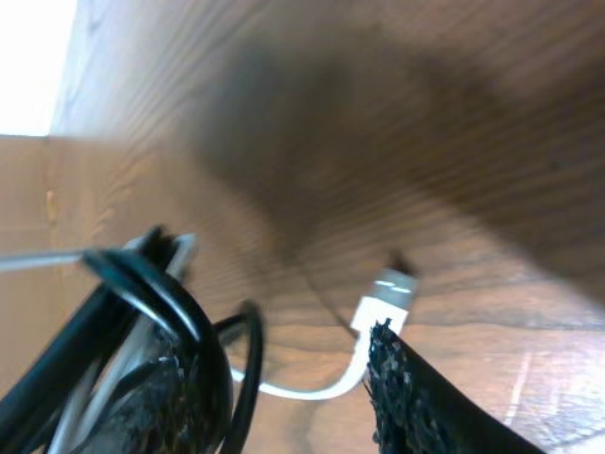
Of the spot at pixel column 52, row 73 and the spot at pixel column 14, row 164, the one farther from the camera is the spot at pixel column 14, row 164.
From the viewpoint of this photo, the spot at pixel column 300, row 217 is 20 cm away.
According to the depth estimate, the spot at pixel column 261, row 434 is 24 cm from the camera.
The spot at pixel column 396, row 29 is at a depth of 15 cm.
